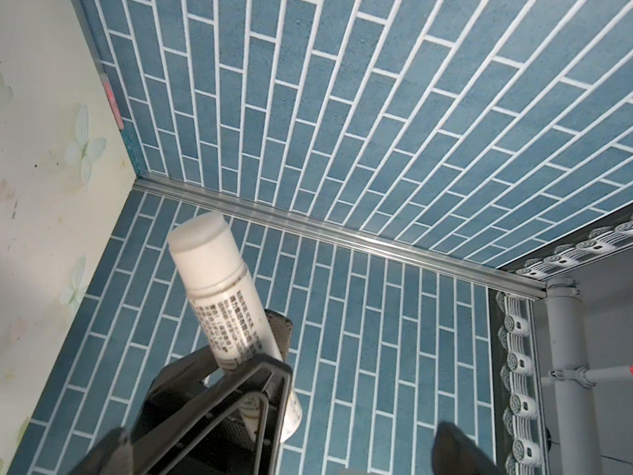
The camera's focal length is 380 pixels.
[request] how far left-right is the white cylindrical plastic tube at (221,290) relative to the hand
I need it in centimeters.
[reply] left: 2.0 centimeters
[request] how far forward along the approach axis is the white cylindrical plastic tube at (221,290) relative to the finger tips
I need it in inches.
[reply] 2.0 inches
